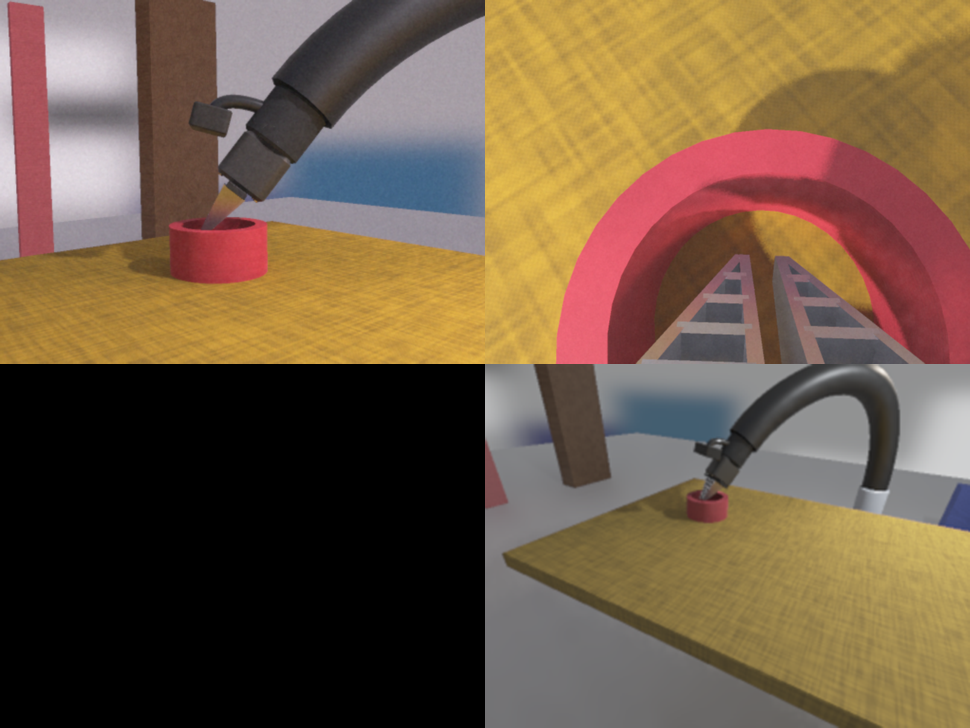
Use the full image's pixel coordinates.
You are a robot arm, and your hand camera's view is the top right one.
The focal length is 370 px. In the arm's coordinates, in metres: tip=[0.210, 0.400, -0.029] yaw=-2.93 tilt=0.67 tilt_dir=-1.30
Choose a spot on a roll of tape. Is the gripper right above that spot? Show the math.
Roll of tape: pixel (786, 180)
Going straight down, the gripper lands at: (755, 274)
Offset right in the image ≈ 0.007 m
Offset up in the image ≈ 0.023 m
Image right, in the arm's axes = (cos(yaw), sin(yaw)) = (cos(-2.93), sin(-2.93)) = (-0.978, -0.210)
Image up, in the arm's axes = (-sin(yaw), cos(yaw)) = (0.210, -0.978)
Move = offset right × image right + offset up × image up = 0.007 × (-0.978, -0.210) + 0.023 × (0.210, -0.978) = (-0.002, -0.024) m
Target = tip + move = (0.210, 0.400) + (-0.002, -0.024) = (0.208, 0.376) m
Distance to move = √((-0.002)² + (-0.024)²) = 0.024 m
Lined up (within 0.02 m)? 0.024 ≥ 0.02, so no
